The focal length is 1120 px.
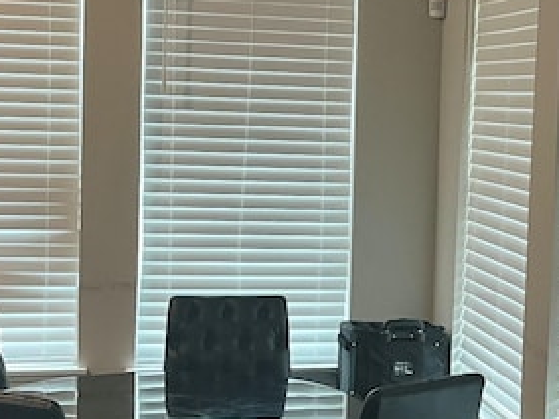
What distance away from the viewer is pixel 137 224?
14.5 feet

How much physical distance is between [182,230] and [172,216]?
7 centimetres

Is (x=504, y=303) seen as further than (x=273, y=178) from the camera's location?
No

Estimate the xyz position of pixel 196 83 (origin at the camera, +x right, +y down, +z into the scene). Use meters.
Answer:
(-0.33, -0.50, 4.46)

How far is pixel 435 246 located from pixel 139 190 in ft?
4.05

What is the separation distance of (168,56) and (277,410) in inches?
63.6

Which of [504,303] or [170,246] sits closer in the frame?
[504,303]

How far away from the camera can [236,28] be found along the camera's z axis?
4.45 meters

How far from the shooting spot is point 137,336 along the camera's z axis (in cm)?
449

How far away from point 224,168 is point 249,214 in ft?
0.70

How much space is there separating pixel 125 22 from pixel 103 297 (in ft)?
3.52

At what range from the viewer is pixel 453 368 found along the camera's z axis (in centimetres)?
441

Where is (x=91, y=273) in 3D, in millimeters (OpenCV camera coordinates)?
(-731, 251, 4432)

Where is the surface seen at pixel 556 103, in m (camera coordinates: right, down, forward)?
(0.82, -0.31, 3.25)

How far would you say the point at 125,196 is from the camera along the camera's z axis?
442 centimetres

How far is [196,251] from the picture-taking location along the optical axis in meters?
4.53

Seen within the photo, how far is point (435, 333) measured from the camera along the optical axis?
13.8 feet

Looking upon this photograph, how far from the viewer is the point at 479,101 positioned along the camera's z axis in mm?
4134

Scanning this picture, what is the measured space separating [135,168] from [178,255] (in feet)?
1.29

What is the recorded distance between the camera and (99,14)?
171 inches
